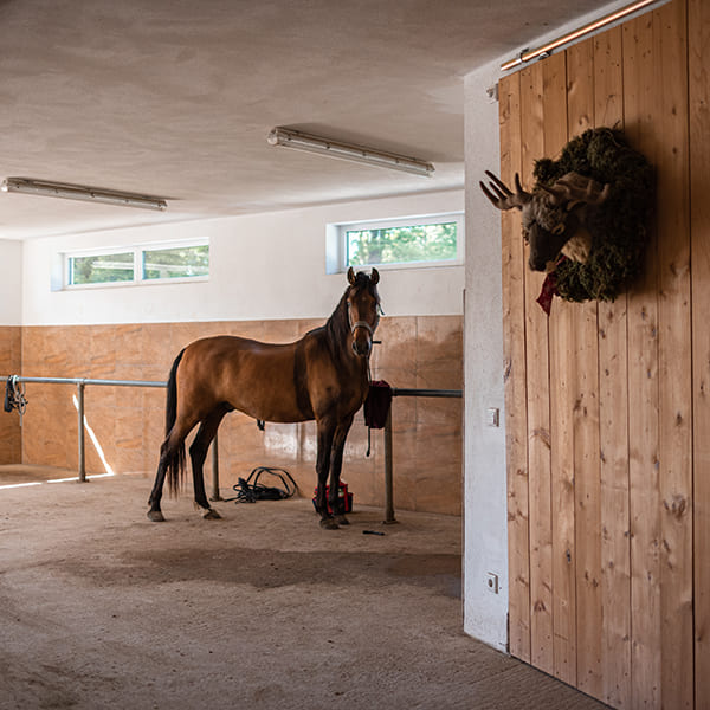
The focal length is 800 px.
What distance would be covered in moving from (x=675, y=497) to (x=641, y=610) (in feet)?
1.24

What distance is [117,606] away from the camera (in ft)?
11.9

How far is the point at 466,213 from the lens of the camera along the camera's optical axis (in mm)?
3303

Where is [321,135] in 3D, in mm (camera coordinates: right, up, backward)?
(-184, 1200, -4391)

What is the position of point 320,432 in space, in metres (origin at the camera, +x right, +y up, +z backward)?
(-0.23, -0.51, -5.29)

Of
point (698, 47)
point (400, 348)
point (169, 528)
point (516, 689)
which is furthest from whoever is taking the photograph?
point (400, 348)

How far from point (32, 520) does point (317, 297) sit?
2721 mm

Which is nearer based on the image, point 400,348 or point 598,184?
point 598,184

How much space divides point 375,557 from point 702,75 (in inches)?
122

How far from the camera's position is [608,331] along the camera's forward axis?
251cm

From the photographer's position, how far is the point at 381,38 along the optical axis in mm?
2939

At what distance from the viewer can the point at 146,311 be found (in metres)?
7.74

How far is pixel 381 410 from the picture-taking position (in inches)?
216

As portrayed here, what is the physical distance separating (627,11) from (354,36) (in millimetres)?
956

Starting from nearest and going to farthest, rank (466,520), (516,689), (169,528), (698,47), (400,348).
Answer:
(698,47)
(516,689)
(466,520)
(169,528)
(400,348)

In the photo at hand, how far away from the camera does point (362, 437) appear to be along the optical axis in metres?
6.28

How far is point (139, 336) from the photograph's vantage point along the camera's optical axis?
7.75 m

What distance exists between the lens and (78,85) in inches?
135

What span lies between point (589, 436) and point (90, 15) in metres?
2.14

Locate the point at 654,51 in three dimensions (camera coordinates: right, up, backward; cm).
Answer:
(87, 88, -234)

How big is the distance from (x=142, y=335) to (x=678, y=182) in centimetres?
622

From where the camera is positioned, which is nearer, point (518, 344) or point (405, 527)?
point (518, 344)

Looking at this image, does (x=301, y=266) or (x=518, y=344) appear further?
(x=301, y=266)
